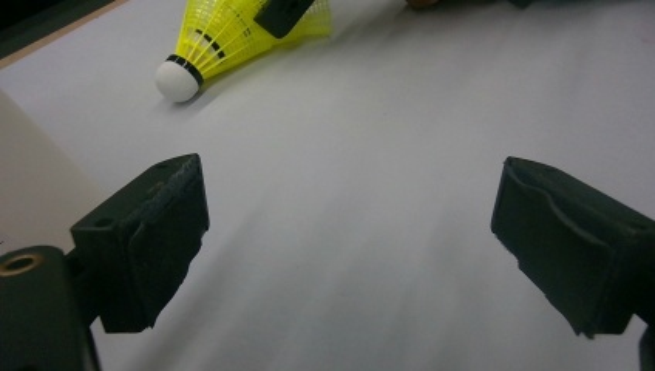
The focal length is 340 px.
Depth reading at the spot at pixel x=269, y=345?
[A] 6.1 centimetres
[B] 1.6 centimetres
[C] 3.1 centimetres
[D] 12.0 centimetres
[D] 12.0 centimetres

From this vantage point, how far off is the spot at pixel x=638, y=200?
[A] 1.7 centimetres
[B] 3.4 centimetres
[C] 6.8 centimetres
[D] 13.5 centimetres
[D] 13.5 centimetres

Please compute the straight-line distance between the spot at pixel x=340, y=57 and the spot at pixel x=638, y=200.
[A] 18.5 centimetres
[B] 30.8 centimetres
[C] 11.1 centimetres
[A] 18.5 centimetres

